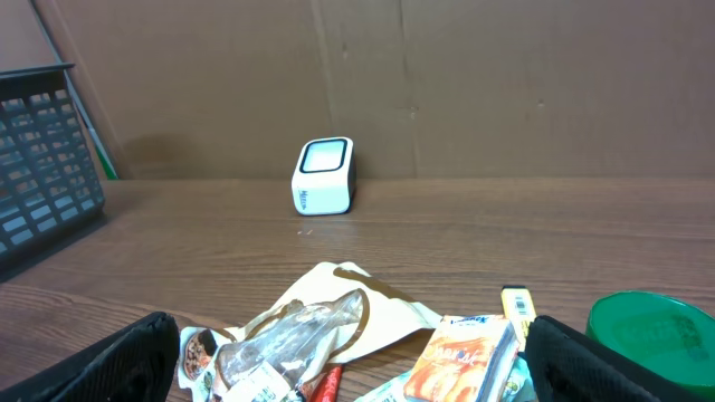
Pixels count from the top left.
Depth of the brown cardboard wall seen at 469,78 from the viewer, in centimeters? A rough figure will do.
I'd estimate 54cm.
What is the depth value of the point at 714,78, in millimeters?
444mm from the camera.
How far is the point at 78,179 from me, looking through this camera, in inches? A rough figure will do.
I'd say 24in.
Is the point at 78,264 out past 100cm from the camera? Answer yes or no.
No
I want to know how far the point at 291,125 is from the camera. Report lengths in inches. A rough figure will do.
Its depth is about 27in.
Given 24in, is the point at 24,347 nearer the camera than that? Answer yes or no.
Yes
